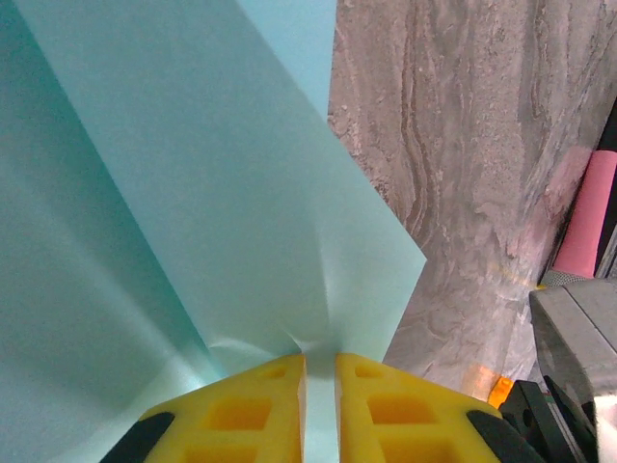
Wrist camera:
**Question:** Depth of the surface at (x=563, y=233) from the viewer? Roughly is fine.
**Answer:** 0.42 m

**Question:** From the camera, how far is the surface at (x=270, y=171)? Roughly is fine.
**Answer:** 0.08 m

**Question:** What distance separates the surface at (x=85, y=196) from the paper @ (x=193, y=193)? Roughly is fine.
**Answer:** 0.02 m

